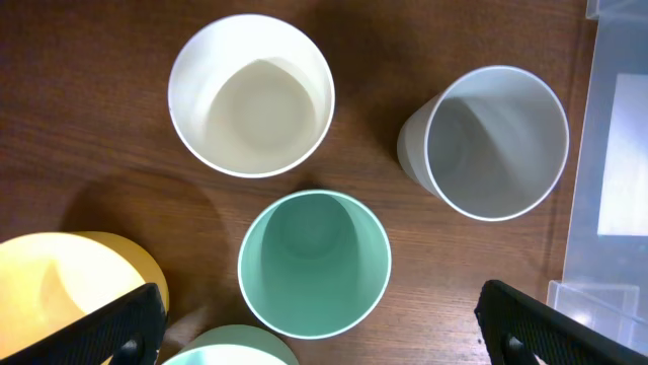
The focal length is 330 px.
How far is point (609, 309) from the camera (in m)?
0.263
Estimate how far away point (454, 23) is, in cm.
24.0
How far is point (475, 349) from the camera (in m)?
0.267
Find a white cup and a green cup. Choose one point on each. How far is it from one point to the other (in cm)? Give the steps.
White cup: at (484, 137), depth ≈ 22.8 cm
Green cup: at (316, 253), depth ≈ 24.7 cm
Offset across the image ≈ 14.5 cm
Depth offset = 24.7 - 22.8 = 1.9 cm
Straight-line distance = sqrt(offset across the image^2 + depth offset^2) = sqrt(14.5^2 + 1.9^2) = 14.6 cm
